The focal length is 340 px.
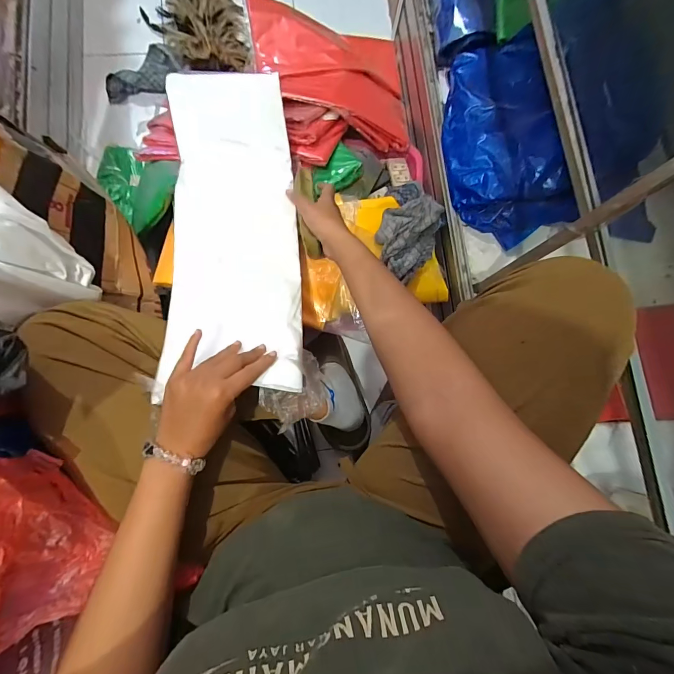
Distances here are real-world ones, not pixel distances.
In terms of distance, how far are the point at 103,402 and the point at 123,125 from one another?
2.167 feet

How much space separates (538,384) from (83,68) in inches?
41.74

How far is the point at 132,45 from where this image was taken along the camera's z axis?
30.19 inches

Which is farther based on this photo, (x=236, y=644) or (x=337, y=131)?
(x=337, y=131)

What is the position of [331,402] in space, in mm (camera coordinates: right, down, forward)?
(-8, 102, 533)

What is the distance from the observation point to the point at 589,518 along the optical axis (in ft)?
0.585

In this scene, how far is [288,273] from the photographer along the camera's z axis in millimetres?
477

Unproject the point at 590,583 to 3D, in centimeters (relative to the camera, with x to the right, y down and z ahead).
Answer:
(11.8, 11.4, 15.9)

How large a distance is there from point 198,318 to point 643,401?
0.482 m

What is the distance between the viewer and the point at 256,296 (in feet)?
1.509

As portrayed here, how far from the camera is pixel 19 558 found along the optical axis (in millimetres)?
311

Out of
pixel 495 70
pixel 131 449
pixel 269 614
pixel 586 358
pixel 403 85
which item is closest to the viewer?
pixel 269 614

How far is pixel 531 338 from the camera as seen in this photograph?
0.302 m

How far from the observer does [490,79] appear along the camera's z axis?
1.942 feet

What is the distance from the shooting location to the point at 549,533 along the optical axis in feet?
0.593

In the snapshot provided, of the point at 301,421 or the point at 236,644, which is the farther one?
the point at 301,421

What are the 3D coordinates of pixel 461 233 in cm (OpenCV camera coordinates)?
(21.5, -17.9, 59.4)

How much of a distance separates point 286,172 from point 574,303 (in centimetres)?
43.2

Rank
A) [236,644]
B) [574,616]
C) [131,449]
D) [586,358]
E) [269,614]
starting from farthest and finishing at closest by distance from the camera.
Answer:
[131,449] → [586,358] → [269,614] → [236,644] → [574,616]

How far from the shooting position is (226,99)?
51.6cm

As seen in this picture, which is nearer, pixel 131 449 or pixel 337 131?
pixel 131 449

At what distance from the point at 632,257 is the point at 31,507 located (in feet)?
3.036

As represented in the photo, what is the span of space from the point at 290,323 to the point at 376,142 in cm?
44.6
